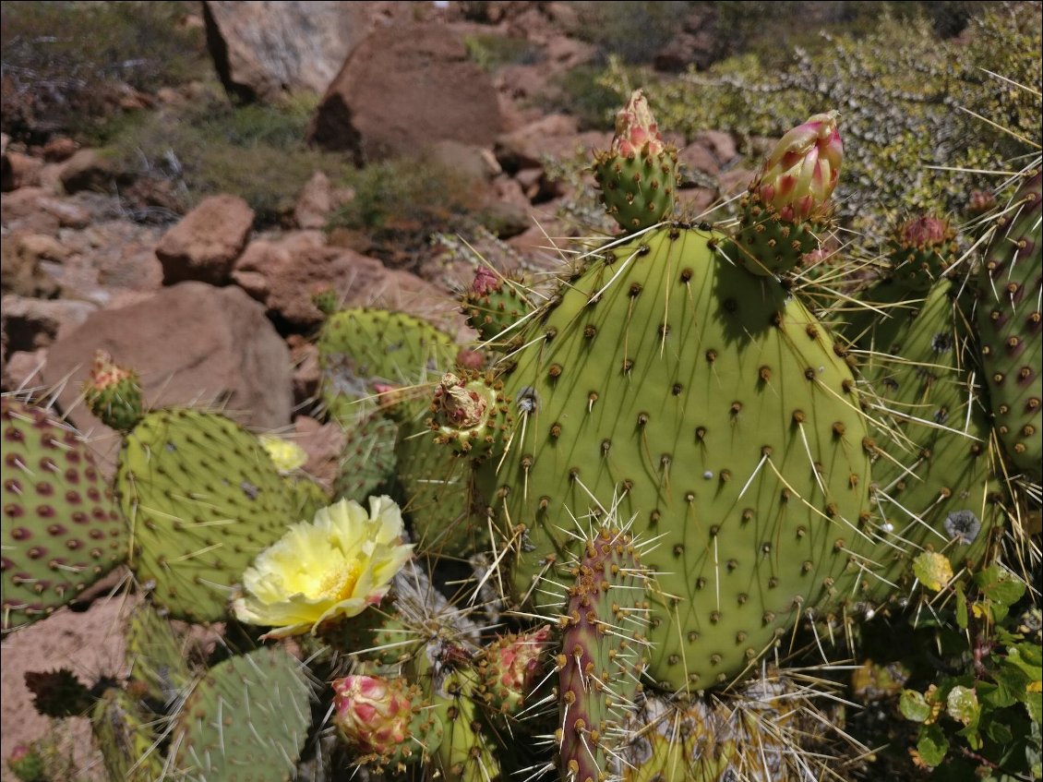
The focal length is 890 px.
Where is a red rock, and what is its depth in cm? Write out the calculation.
Location: (185, 354)
Opposite edges: (51, 347), (289, 360)
Size in the image = sqrt((289 - 51)^2 + (360 - 347)^2) = 238 px
Physical size ≈ 37.6 cm
Distance = focal length * physical size / size in the image = 890 * 37.6 / 238 = 140.6 cm
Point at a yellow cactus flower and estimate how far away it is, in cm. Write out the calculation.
Location: (324, 567)
Opposite edges: (241, 619), (401, 523)
Size in the image = sqrt((401 - 241)^2 + (619 - 523)^2) = 187 px
Physical size ≈ 9.5 cm
Distance = focal length * physical size / size in the image = 890 * 9.5 / 187 = 45.2 cm
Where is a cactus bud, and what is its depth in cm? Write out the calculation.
Location: (637, 169)
Opposite edges: (636, 90), (639, 228)
Size in the image = sqrt((639 - 636)^2 + (228 - 90)^2) = 138 px
Physical size ≈ 6.5 cm
Distance = focal length * physical size / size in the image = 890 * 6.5 / 138 = 41.9 cm
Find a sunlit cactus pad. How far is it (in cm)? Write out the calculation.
Location: (197, 507)
Opposite edges: (193, 411), (206, 619)
Size in the image = sqrt((206 - 193)^2 + (619 - 411)^2) = 208 px
Physical size ≈ 14.9 cm
Distance = focal length * physical size / size in the image = 890 * 14.9 / 208 = 63.8 cm
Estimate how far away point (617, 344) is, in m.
0.432
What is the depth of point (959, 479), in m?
0.489
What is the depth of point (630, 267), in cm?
42.5
